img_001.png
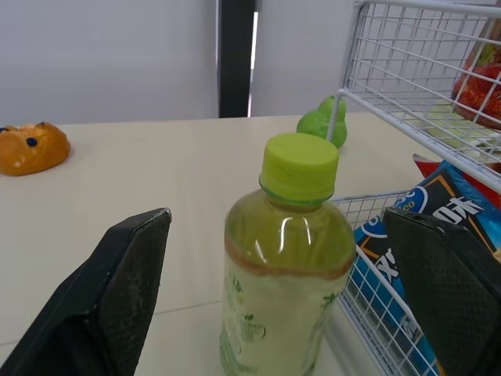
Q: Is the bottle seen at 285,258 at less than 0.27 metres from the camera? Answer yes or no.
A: Yes
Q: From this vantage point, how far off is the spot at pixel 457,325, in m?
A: It's 0.066 metres away.
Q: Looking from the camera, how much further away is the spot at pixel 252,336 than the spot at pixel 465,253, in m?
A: Just about 0.089 metres.
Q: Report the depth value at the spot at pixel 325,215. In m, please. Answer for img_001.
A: About 0.131 metres.
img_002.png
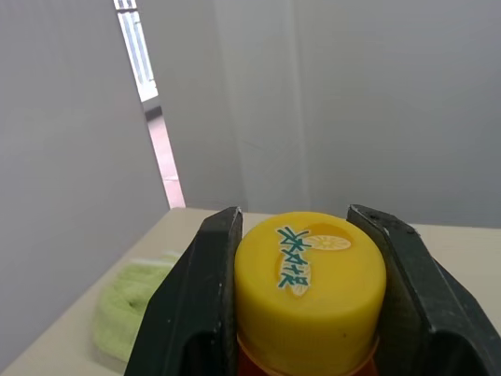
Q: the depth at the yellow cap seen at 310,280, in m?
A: Estimated at 0.069 metres.
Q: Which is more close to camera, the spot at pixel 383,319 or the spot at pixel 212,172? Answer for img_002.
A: The spot at pixel 383,319 is closer to the camera.
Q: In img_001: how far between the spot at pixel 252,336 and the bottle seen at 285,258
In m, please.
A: About 0.055 metres.
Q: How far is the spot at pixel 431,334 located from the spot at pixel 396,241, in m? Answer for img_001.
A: Just about 0.027 metres.
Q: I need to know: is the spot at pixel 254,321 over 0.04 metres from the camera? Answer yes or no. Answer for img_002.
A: Yes
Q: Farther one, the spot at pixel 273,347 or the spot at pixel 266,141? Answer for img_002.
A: The spot at pixel 266,141 is further away.
